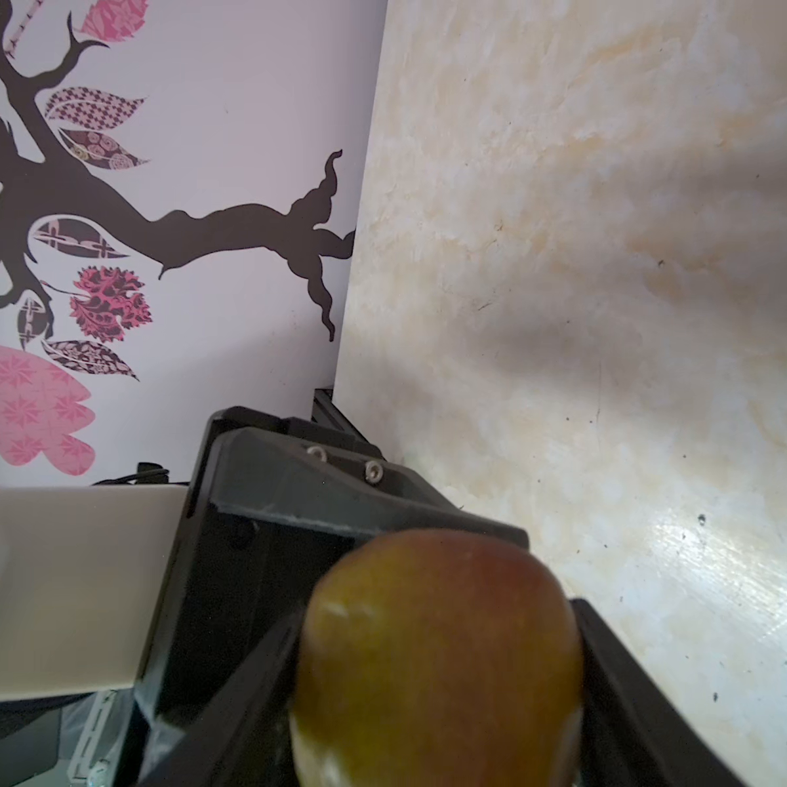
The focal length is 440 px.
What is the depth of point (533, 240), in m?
0.317
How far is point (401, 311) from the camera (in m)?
0.477
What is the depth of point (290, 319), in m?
0.645
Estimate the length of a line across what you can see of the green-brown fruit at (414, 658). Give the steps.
Physical size ~ 4.9 cm
Edges: (299, 658), (582, 658)
Apparent size = 582 - 299 = 283 px
